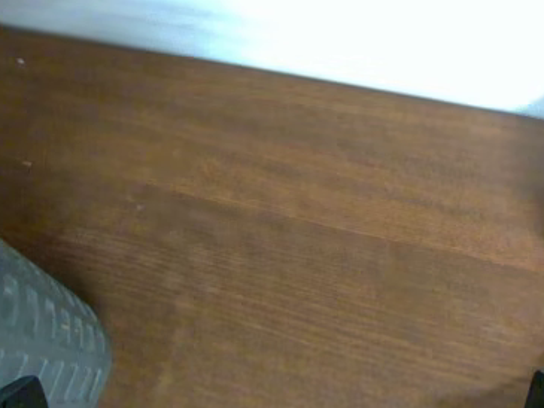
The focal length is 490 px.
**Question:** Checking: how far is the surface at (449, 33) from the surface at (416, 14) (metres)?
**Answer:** Looks like 0.033 m.

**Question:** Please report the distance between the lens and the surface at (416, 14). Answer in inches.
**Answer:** About 15.0 in from the camera.

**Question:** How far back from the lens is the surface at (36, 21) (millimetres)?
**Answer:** Somewhere near 538 mm.

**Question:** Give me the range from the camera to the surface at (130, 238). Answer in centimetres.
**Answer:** Roughly 44.0 cm.

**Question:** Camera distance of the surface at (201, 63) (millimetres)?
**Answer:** About 510 mm.

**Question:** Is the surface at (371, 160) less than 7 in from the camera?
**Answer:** no

